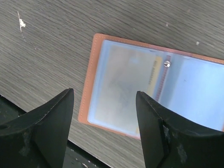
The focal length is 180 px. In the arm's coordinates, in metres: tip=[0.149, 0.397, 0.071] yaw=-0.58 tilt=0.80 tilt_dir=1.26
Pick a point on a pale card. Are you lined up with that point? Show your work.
Pale card: pixel (119, 84)
Spot straight below the gripper: (115, 85)
Gap right in the image ≈ 0.004 m
Gap up in the image ≈ 0.001 m
Image right, in the arm's axes = (cos(yaw), sin(yaw)) = (cos(-0.58), sin(-0.58)) = (0.836, -0.548)
Image up, in the arm's axes = (-sin(yaw), cos(yaw)) = (0.548, 0.836)
Move = gap right * image right + gap up * image up = 0.004 * (0.836, -0.548) + 0.001 * (0.548, 0.836) = (0.004, -0.001) m
Goal = tip + move = (0.149, 0.397) + (0.004, -0.001) = (0.153, 0.396) m
Length of the move = sqrt(0.004^2 + (-0.001)^2) = 0.004 m
Lined up (within 0.02 m)? 0.004 < 0.02, so yes
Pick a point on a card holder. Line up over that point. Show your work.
Card holder: pixel (197, 95)
Spot straight below the gripper: (115, 85)
Gap right in the image ≈ 0.082 m
Gap up in the image ≈ -0.006 m
Image right, in the arm's axes = (cos(yaw), sin(yaw)) = (cos(-0.58), sin(-0.58)) = (0.836, -0.548)
Image up, in the arm's axes = (-sin(yaw), cos(yaw)) = (0.548, 0.836)
Move = gap right * image right + gap up * image up = 0.082 * (0.836, -0.548) + (-0.006) * (0.548, 0.836) = (0.065, -0.050) m
Goal = tip + move = (0.149, 0.397) + (0.065, -0.050) = (0.214, 0.347) m
Length of the move = sqrt(0.065^2 + (-0.050)^2) = 0.082 m
Already lined up (within 0.02 m)? 0.082 >= 0.02, so no
